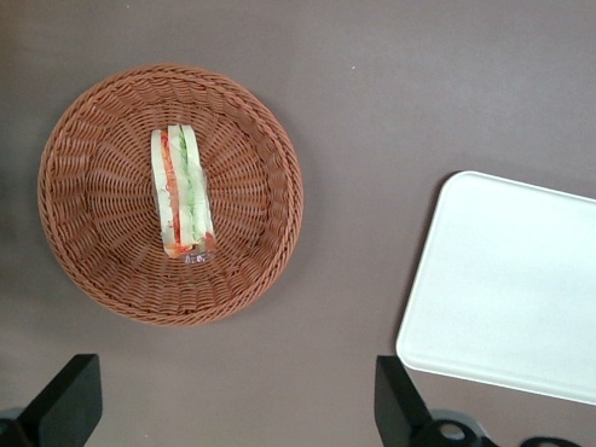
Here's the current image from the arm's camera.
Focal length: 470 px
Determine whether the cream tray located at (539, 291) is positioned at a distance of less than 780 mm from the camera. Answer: yes
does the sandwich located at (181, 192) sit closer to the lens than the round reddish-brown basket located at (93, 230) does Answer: yes
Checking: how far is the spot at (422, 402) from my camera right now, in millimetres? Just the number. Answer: 121
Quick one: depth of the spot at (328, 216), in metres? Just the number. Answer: 0.582
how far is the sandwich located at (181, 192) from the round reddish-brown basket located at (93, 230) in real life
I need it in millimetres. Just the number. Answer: 156
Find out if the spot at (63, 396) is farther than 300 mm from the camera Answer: no
